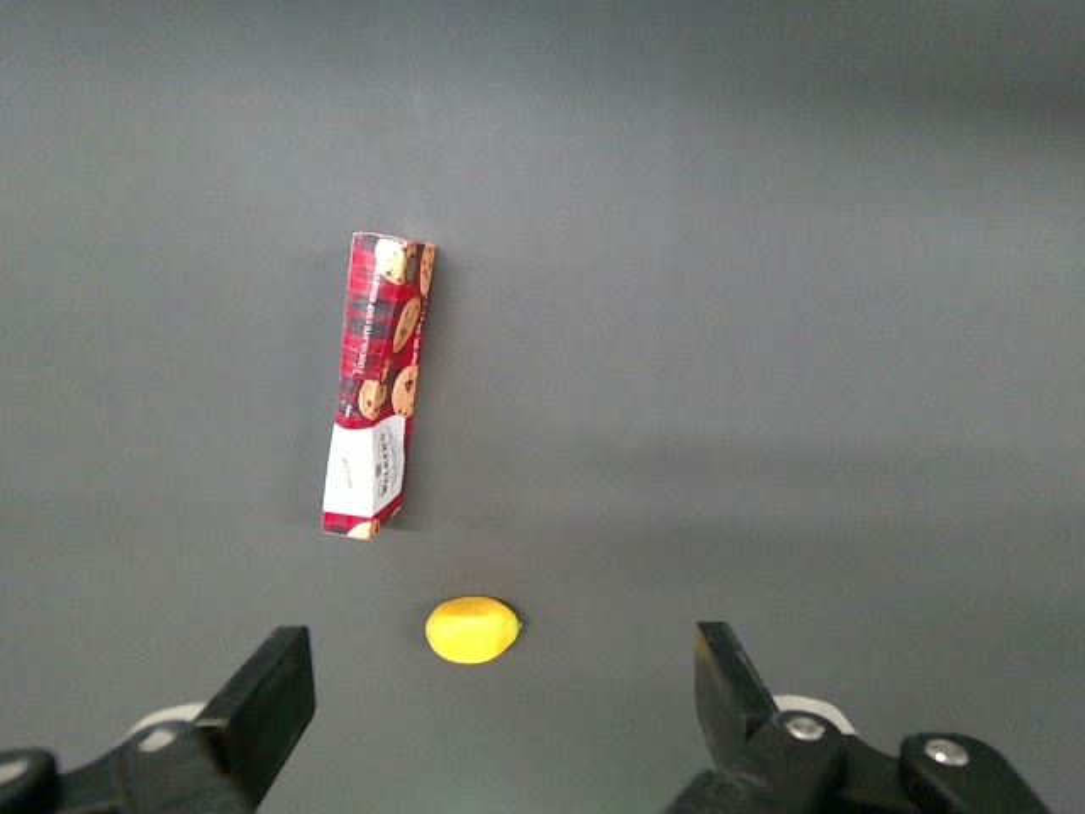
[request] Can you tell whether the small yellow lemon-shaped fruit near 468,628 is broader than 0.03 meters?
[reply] yes
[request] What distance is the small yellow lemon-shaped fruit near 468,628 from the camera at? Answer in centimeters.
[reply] 57.2 centimeters
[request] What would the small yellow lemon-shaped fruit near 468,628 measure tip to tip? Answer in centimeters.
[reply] 8.1 centimeters
